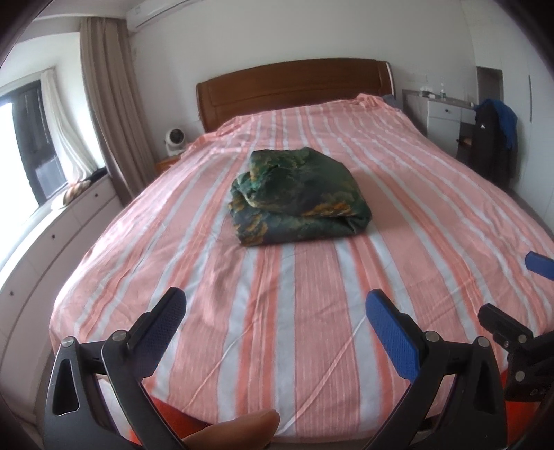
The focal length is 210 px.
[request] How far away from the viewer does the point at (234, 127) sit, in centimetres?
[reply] 164.6 cm.
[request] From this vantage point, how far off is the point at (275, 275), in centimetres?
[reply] 36.6 cm.
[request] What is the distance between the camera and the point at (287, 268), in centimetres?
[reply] 37.8 cm.
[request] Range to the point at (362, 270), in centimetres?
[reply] 34.4 cm.
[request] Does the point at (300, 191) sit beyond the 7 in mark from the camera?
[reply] Yes.
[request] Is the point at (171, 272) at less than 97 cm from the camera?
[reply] Yes.
